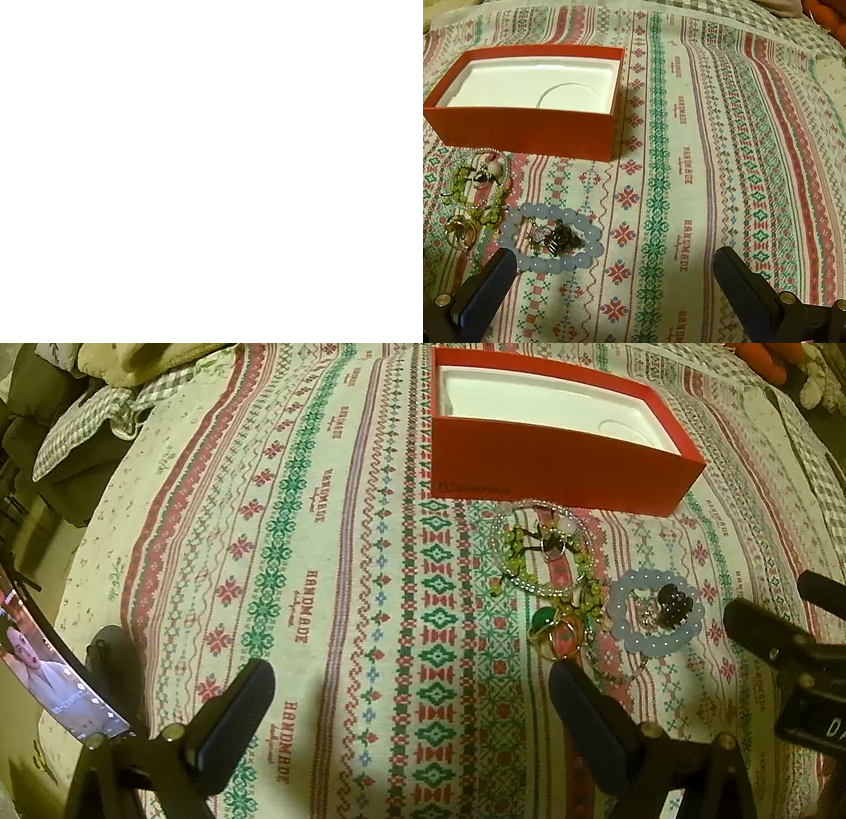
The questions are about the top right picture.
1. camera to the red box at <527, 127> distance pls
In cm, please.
16 centimetres
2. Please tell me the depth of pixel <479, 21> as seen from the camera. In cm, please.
28 centimetres
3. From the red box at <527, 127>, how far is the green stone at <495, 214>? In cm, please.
7 centimetres
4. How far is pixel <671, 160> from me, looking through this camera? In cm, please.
20 centimetres
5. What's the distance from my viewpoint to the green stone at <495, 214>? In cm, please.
16 centimetres
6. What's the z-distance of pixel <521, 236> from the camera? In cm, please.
16 centimetres
